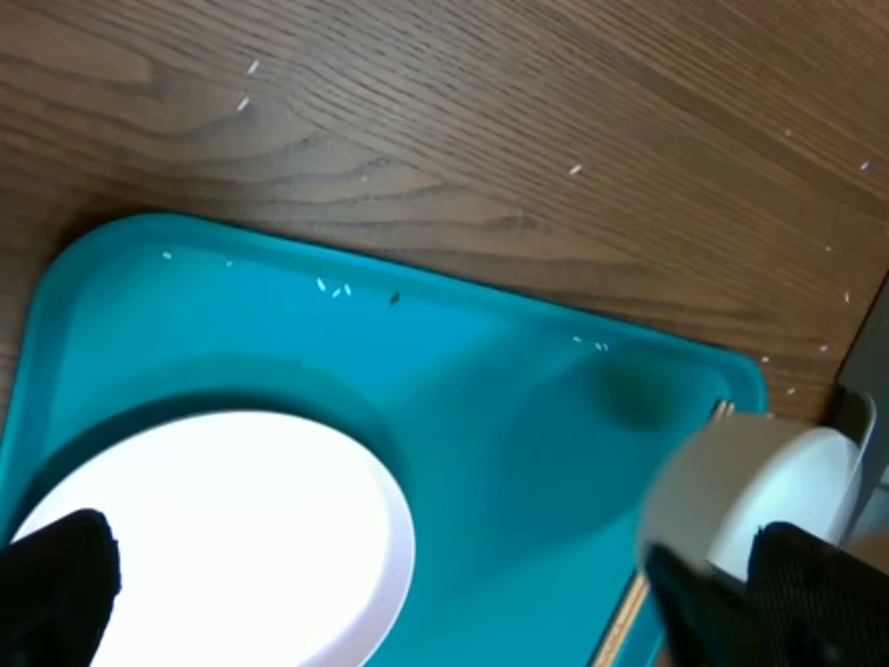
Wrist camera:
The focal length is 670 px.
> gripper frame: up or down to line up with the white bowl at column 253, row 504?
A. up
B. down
B. down
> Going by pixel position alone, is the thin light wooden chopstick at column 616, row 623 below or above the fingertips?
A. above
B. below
B. below
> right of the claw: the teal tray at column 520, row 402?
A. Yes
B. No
A. Yes
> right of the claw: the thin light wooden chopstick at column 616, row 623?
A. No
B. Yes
B. Yes
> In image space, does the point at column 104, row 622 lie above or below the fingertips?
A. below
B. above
A. below
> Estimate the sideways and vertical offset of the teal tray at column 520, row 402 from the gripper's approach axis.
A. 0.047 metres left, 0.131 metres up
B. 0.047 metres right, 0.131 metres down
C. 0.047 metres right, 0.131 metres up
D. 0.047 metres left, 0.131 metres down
B. 0.047 metres right, 0.131 metres down
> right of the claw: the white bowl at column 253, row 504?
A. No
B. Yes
A. No
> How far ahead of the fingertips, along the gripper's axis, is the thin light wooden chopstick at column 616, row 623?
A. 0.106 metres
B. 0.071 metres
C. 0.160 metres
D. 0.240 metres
D. 0.240 metres
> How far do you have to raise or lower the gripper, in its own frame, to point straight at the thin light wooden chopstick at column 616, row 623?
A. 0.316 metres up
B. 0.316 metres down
B. 0.316 metres down
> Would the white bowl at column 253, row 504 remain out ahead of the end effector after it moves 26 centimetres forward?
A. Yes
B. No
B. No
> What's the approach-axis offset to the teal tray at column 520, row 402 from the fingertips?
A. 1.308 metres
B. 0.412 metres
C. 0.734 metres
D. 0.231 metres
D. 0.231 metres
